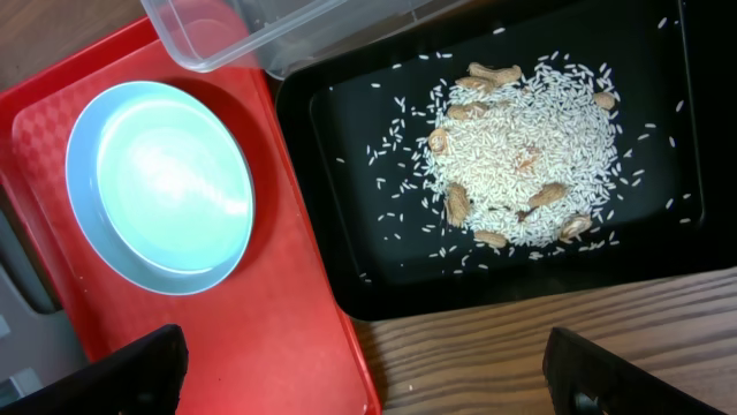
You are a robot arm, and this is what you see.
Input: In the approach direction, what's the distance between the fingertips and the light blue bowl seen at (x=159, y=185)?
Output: 0.238m
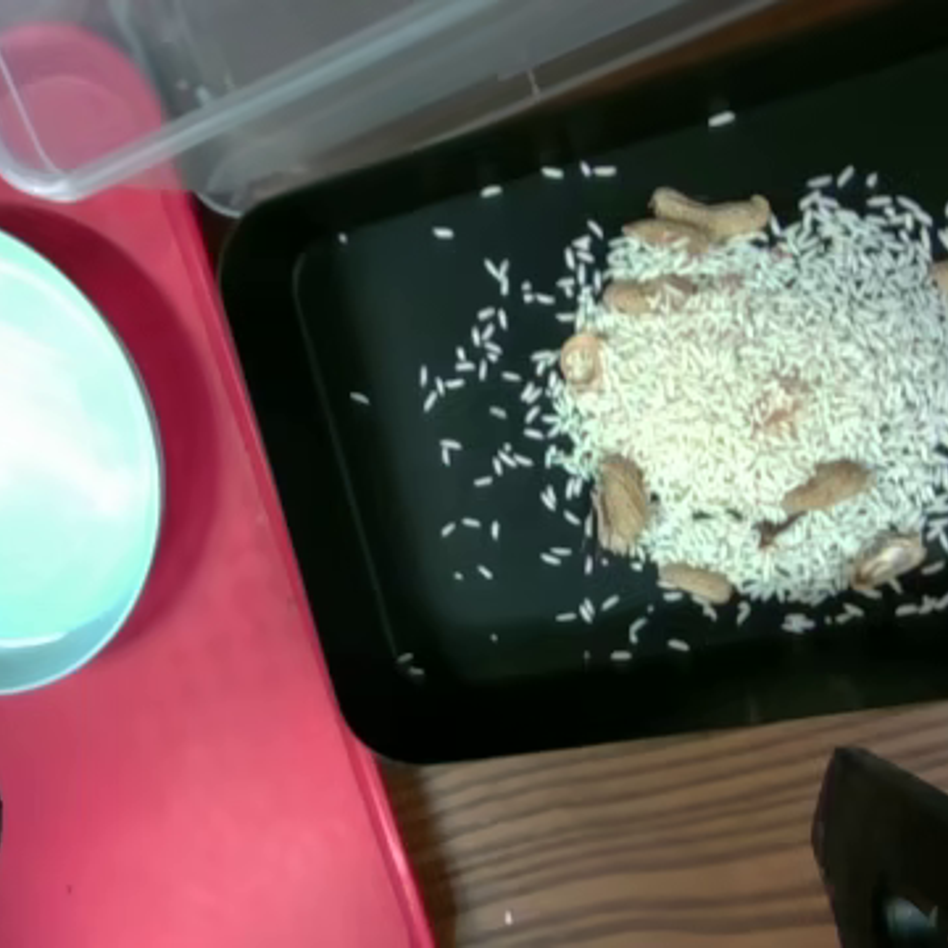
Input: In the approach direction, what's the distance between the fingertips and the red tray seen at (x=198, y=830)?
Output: 0.187m
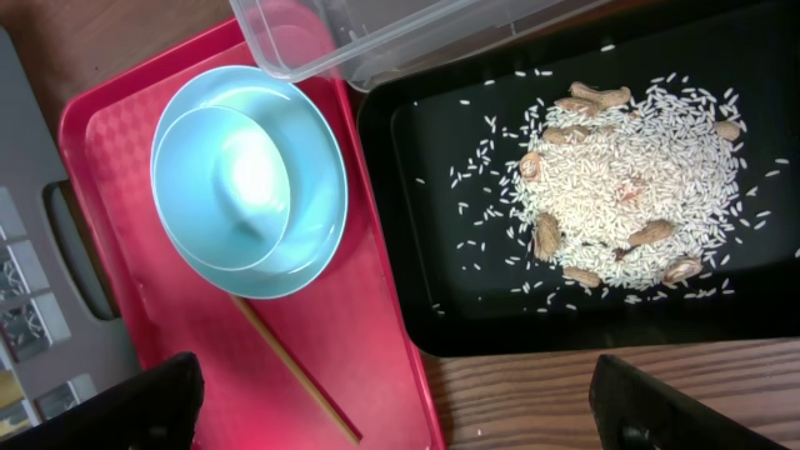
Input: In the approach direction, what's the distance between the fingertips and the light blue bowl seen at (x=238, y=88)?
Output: 0.256m
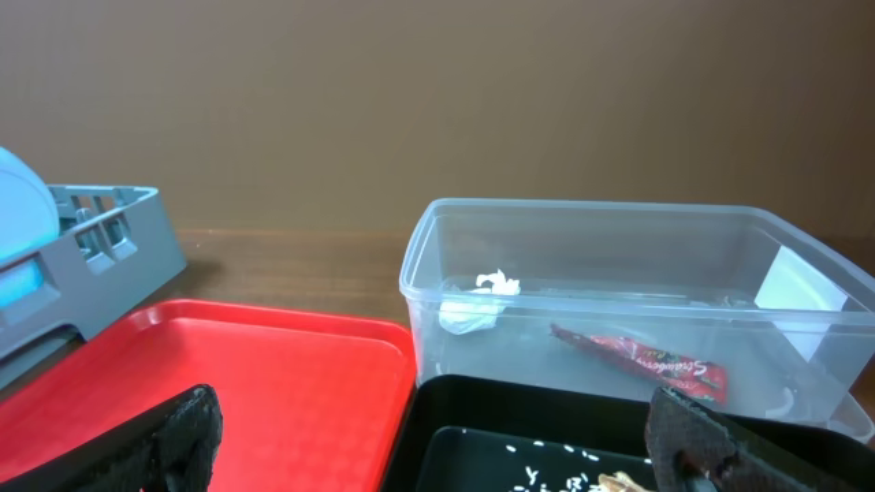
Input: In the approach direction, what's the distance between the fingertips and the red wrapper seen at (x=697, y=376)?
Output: 0.167m
